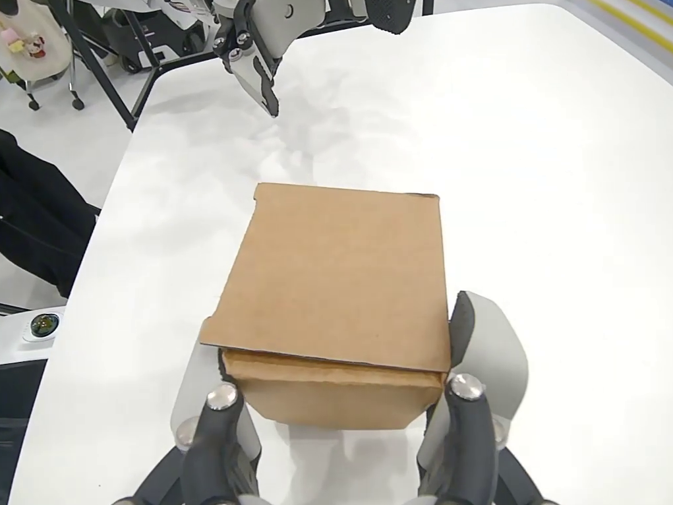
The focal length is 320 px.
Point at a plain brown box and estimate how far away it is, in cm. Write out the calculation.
Location: (329, 320)
Endpoints: (220, 299), (447, 316)
Size in the image = sqrt((447 - 220)^2 + (316 - 299)^2) = 228 px
Real size: about 7.3 cm
Depth = focal length * real size / size in the image = 320 * 7.3 / 228 = 10.2 cm
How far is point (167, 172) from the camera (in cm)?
31.9
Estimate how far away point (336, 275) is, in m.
0.109
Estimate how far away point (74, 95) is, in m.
1.681
